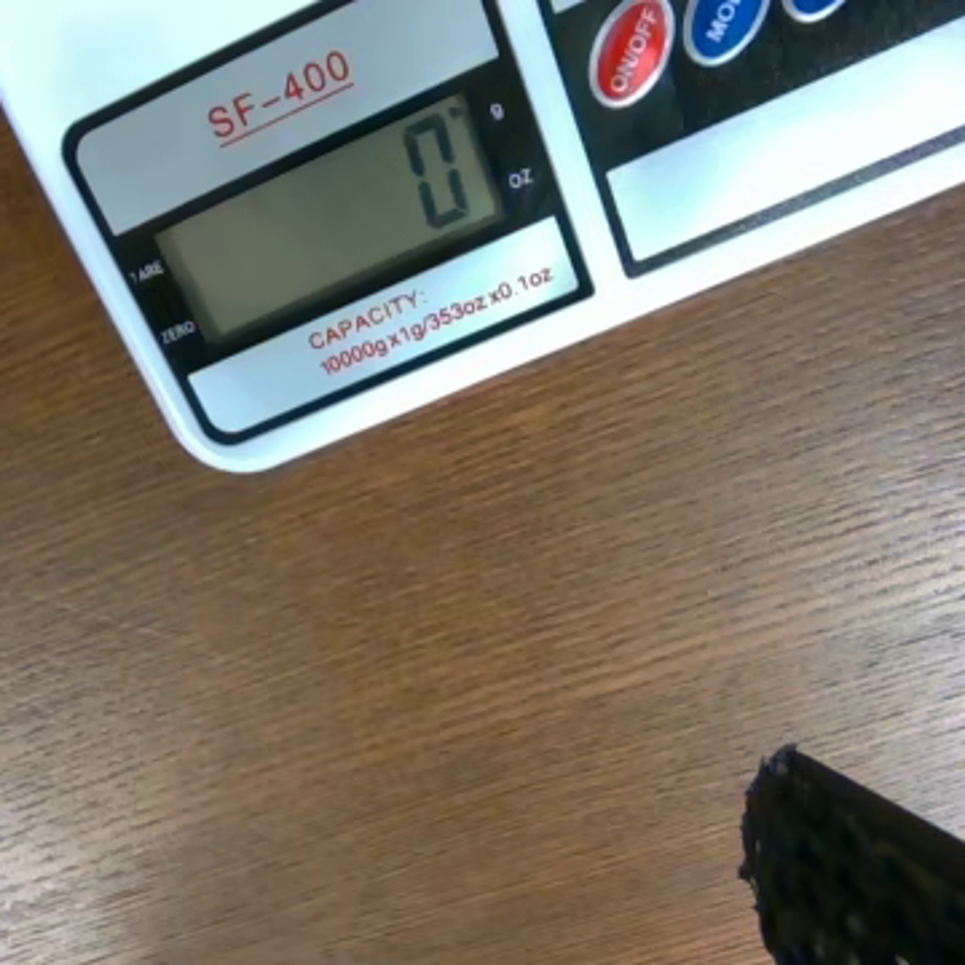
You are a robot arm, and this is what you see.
If the hand keeps moving straight where it points, how far until the fingertips are level with the scale at [387, 188], in meters? Answer: 0.071
Are you pointing at the scale at [387, 188] closely enough that the miss is under 0.03 metres? True or false? Answer: False
